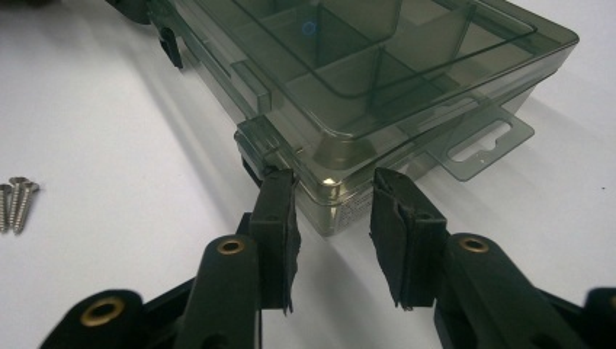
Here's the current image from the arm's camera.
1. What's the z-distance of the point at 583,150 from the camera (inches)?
6
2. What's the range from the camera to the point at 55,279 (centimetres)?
12
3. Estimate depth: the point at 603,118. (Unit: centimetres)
17
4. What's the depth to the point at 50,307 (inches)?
5
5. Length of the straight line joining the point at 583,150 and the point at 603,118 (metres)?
0.03
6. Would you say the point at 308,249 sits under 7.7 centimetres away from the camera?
no
